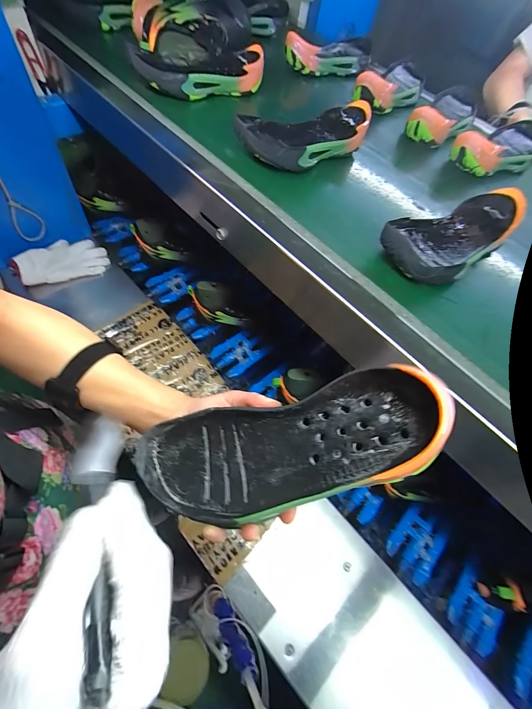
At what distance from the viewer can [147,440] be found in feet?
0.89

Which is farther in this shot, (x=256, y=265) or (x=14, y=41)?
(x=14, y=41)

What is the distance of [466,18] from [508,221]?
0.85m

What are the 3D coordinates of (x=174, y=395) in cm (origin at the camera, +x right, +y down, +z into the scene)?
(-9.8, 4.4, 32.1)

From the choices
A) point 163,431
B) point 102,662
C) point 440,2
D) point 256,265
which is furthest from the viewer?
point 440,2

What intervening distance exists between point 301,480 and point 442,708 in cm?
116.7

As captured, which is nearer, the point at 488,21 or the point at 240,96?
the point at 240,96

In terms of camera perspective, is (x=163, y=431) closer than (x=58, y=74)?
Yes

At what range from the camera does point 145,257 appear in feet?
2.77

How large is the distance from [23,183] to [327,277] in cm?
77.1

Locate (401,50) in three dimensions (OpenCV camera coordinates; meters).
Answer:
(0.426, -0.959, 0.944)

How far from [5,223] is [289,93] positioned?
0.69 meters

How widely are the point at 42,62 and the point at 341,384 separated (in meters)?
0.81

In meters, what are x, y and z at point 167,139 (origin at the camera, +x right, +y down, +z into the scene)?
(-0.149, -0.326, 0.452)

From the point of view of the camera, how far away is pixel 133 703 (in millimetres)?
151

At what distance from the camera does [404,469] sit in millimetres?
192

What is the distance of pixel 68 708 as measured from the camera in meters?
0.14

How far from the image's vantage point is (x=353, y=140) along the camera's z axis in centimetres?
49.3

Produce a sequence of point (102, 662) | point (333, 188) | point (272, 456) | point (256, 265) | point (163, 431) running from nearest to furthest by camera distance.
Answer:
point (102, 662)
point (272, 456)
point (163, 431)
point (256, 265)
point (333, 188)

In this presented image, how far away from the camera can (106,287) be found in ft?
2.48

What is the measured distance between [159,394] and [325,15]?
1143 millimetres

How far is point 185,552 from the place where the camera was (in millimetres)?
1038

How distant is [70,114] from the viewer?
1.978ft
